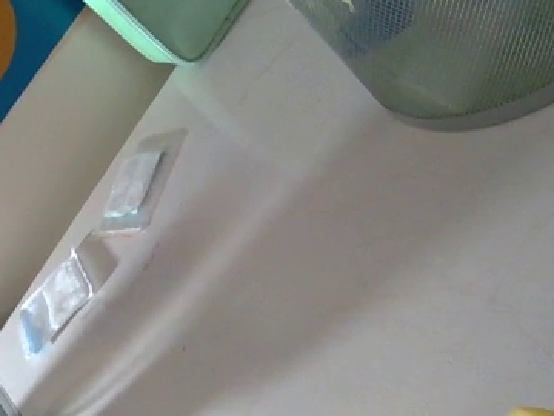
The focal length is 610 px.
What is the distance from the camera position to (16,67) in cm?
71.6

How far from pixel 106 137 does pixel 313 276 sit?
46.7 centimetres

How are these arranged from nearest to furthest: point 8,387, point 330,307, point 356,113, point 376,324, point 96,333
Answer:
point 376,324 < point 330,307 < point 356,113 < point 96,333 < point 8,387

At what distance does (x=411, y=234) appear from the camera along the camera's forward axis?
0.426m

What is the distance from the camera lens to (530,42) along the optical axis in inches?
15.39

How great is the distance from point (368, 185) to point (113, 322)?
28.0 centimetres

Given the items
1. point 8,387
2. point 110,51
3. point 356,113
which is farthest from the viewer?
point 110,51

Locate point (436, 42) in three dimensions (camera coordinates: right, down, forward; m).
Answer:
(0.098, -0.103, 0.391)

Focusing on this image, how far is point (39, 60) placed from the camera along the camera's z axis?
734 millimetres

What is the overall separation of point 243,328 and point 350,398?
0.373 ft

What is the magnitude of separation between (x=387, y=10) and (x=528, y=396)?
23.0 cm

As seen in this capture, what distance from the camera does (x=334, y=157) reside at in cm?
51.4

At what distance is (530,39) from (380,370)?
0.728 feet

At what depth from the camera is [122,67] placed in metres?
0.811

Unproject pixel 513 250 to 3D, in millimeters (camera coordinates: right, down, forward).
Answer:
(139, 25, 377)

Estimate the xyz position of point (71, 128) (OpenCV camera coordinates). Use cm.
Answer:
(-27.3, -10.6, 77.9)

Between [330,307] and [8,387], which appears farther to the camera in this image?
[8,387]

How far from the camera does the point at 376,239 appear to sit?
17.40 inches

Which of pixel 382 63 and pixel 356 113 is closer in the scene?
pixel 382 63

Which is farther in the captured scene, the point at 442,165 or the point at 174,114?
the point at 174,114

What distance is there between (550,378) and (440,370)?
2.28 inches

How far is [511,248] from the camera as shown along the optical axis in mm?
379

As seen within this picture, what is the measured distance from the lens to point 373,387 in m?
0.379
